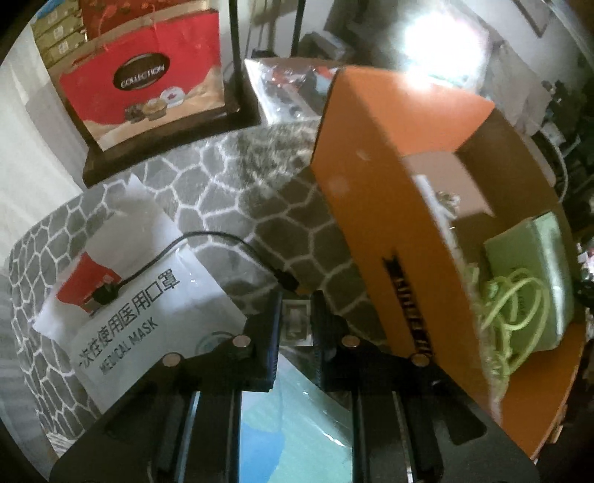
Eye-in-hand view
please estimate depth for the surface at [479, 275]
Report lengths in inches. 6.7 in.
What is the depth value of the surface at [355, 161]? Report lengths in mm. 117 mm.
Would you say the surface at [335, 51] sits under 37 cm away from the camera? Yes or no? No.
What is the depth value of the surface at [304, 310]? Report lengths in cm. 11.2 cm.
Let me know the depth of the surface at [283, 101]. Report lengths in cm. 45.5 cm.
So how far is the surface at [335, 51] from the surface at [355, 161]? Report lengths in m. 0.741 m.
